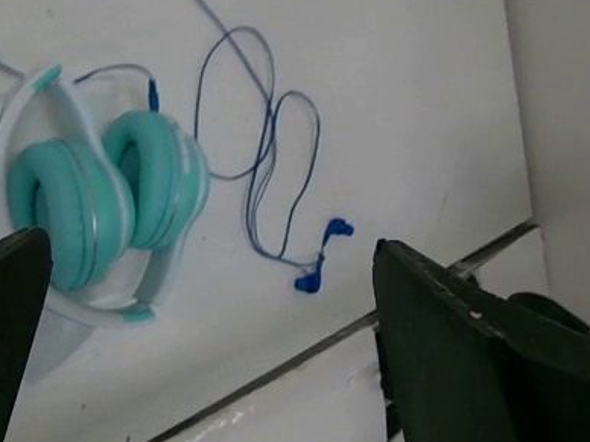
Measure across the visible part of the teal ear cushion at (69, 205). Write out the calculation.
Actual span ≈ 8.0 cm
Edge pixels: (31, 146), (109, 265)
Span in the image = √((109 − 31)² + (265 − 146)²) = 142 px
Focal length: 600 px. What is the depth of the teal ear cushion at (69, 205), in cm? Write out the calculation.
Depth = focal length × actual span ÷ span in the image = 600 × 8.0 ÷ 142 = 33.8 cm
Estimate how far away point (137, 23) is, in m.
0.433
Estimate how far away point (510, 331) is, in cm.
8.4
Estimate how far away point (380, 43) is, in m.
0.622
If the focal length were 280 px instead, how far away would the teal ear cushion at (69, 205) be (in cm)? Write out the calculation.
Depth = focal length × actual span ÷ span in the image = 280 × 8.0 ÷ 142 = 15.8 cm
